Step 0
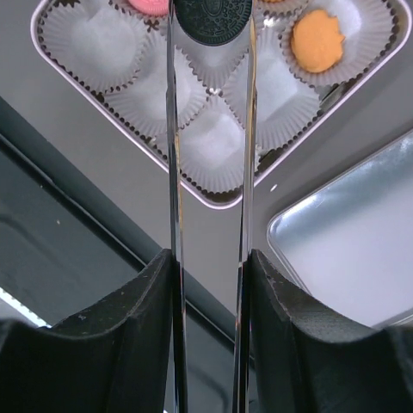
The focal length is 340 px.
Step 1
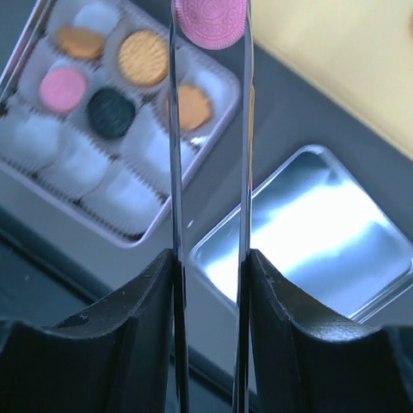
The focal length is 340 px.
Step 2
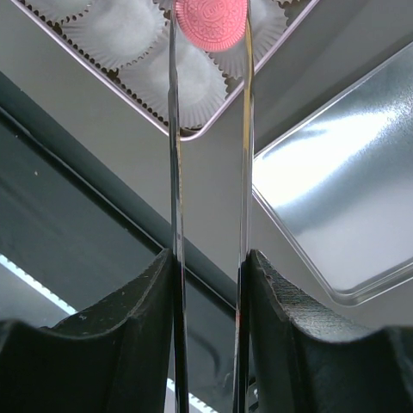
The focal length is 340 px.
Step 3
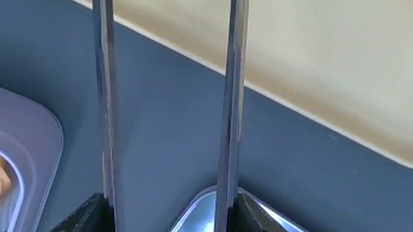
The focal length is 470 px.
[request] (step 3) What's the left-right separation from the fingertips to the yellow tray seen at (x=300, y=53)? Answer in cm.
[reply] Right by 6 cm.
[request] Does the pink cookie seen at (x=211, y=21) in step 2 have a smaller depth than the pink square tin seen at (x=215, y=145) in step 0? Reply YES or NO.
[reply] YES.
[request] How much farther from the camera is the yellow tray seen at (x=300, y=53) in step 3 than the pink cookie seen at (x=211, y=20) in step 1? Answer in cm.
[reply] 8 cm.
